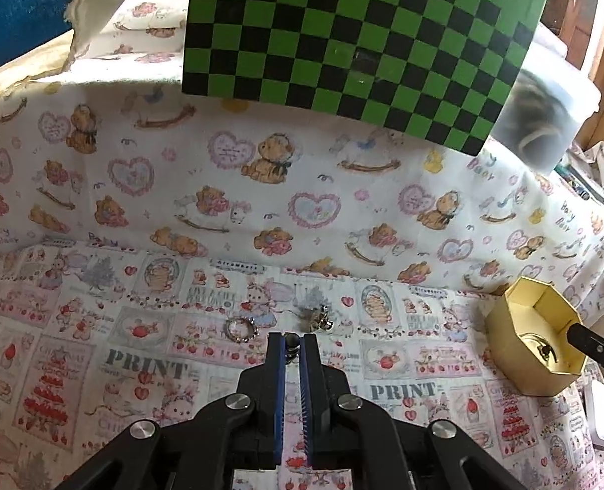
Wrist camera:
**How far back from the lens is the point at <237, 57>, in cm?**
About 12.1cm.

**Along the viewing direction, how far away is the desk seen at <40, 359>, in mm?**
About 138mm.

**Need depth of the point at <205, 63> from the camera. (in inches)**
About 4.8in.

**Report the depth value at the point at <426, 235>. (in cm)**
About 23.1cm.

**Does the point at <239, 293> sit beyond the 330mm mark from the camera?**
No.

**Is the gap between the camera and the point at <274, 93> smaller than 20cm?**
Yes.

